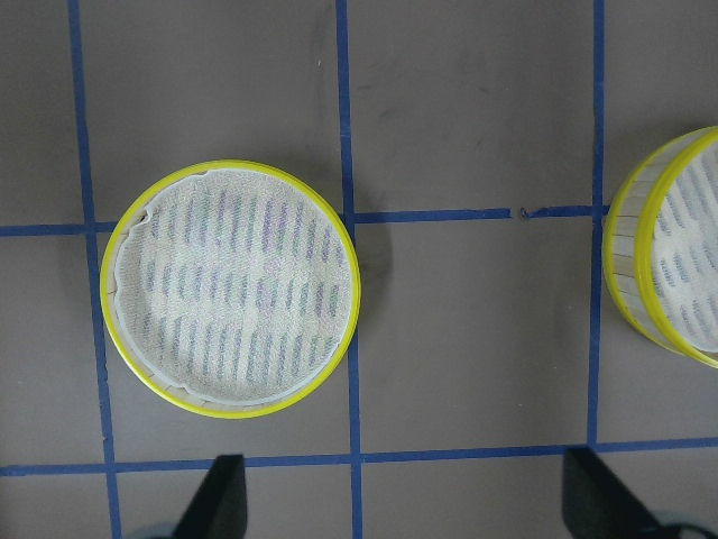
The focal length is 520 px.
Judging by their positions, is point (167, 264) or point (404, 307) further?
point (404, 307)

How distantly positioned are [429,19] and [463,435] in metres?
0.400

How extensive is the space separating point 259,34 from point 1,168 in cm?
27.2

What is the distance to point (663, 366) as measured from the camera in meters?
0.519

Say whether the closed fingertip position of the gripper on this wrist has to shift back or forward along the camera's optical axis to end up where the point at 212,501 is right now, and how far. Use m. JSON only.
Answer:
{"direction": "back", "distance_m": 0.041}

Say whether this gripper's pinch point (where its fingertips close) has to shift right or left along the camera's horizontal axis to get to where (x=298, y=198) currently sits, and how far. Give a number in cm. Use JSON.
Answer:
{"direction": "left", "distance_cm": 7.0}

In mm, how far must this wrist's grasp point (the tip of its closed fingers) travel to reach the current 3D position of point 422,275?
348

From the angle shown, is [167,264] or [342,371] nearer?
[167,264]

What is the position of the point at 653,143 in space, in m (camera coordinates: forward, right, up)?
(0.494, 0.275, 0.117)

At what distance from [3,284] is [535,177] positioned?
1.700 feet

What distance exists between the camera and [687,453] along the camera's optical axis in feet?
1.736

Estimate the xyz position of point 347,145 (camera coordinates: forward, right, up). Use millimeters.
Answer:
(486, -17, 113)

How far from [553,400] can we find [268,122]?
388mm

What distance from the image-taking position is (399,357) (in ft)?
1.672

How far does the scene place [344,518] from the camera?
529mm

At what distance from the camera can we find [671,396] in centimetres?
52.2

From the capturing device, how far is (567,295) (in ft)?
1.668

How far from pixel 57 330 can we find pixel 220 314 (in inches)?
6.56

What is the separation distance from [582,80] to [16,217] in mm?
548

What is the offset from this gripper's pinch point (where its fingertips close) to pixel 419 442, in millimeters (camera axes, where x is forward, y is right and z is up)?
(361, 43, -117)

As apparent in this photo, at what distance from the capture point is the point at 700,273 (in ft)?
1.593

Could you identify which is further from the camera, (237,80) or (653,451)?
(653,451)

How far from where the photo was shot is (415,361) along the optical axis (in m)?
0.511

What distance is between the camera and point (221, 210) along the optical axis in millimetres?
464

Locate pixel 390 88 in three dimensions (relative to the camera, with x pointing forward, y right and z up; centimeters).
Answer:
(48.1, 2.3, 16.5)
